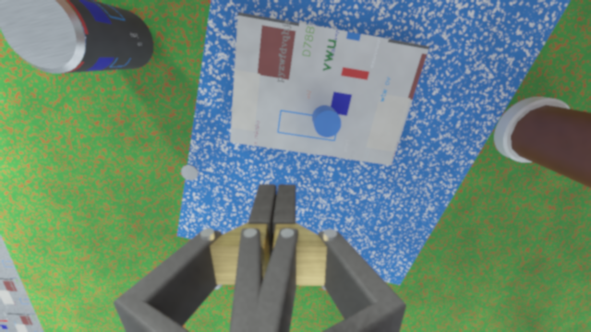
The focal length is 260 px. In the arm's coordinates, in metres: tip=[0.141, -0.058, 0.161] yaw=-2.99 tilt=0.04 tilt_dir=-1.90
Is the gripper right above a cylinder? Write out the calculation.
Cylinder: at (326, 121)
Going straight down, the gripper lands at: (286, 115)
Error right in the picture ≈ 0.047 m
Error up in the picture ≈ 0.001 m
Picture right, in the arm's axes = (cos(yaw), sin(yaw)) = (cos(-2.99), sin(-2.99)) = (-0.989, -0.151)
Picture up, in the arm's axes = (-sin(yaw), cos(yaw)) = (0.151, -0.989)
Move = error right × picture right + error up × picture up = 0.047 × (-0.989, -0.151) + 0.001 × (0.151, -0.989) = (-0.046, -0.008) m
Target = tip + move = (0.141, -0.058) + (-0.046, -0.008) = (0.095, -0.066) m
Length of the move = √((-0.046)² + (-0.008)²) = 0.047 m
Lined up (within 0.02 m)? 0.047 ≥ 0.02, so no
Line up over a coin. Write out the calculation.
Coin: at (189, 172)
Going straight down, the gripper lands at: (286, 115)
Error right in the picture ≈ -0.146 m
Error up in the picture ≈ -0.091 m
Picture right, in the arm's axes = (cos(yaw), sin(yaw)) = (cos(-2.99), sin(-2.99)) = (-0.989, -0.151)
Picture up, in the arm's axes = (-sin(yaw), cos(yaw)) = (0.151, -0.989)
Move = error right × picture right + error up × picture up = -0.146 × (-0.989, -0.151) + (-0.091) × (0.151, -0.989) = (0.131, 0.112) m
Target = tip + move = (0.141, -0.058) + (0.131, 0.112) = (0.272, 0.054) m
Length of the move = √(0.131² + 0.112²) = 0.172 m
Lined up before the move (within 0.02 m)? 0.172 ≥ 0.02, so no
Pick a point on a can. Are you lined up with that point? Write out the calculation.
Can: at (75, 35)
Going straight down, the gripper lands at: (286, 115)
Error right in the picture ≈ -0.167 m
Error up in the picture ≈ 0.084 m
Picture right, in the arm's axes = (cos(yaw), sin(yaw)) = (cos(-2.99), sin(-2.99)) = (-0.989, -0.151)
Picture up, in the arm's axes = (-sin(yaw), cos(yaw)) = (0.151, -0.989)
Move = error right × picture right + error up × picture up = -0.167 × (-0.989, -0.151) + 0.084 × (0.151, -0.989) = (0.178, -0.058) m
Target = tip + move = (0.141, -0.058) + (0.178, -0.058) = (0.319, -0.116) m
Length of the move = √(0.178² + (-0.058)²) = 0.187 m
Lined up (within 0.02 m)? 0.187 ≥ 0.02, so no
